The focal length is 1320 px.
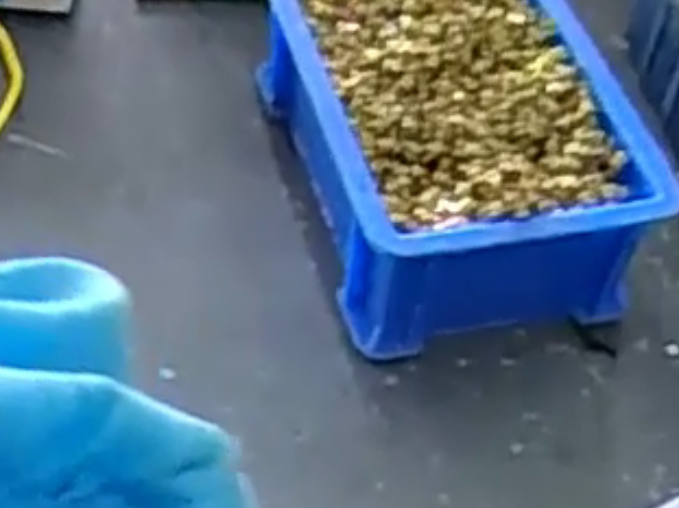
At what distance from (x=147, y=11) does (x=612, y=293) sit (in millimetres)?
213

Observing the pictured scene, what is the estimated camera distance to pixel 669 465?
396mm

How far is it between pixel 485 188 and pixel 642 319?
0.269ft

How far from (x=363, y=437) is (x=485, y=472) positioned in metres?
0.037

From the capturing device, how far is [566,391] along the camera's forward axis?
41.4 cm

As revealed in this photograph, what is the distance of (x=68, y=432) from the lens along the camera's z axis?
182mm

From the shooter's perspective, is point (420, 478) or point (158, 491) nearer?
point (158, 491)

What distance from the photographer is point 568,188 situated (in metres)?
0.405

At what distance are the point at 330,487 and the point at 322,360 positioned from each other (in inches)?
1.80

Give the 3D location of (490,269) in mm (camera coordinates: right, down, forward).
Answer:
(44, 5, 391)

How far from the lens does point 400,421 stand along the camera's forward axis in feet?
1.313

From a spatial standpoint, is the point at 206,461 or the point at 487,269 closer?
the point at 206,461

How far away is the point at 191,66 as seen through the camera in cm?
49.1

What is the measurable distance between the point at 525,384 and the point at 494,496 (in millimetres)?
44

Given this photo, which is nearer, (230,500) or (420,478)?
(230,500)

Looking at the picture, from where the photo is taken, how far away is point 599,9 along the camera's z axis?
55.3 cm

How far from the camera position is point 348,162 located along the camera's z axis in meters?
0.386

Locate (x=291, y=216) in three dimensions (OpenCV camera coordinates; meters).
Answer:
(-0.016, -0.013, 0.452)

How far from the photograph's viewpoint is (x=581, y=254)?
1.308 ft

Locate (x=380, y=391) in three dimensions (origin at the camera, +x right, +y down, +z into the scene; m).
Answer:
(0.013, 0.042, 0.405)

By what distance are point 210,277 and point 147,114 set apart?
7.7 centimetres
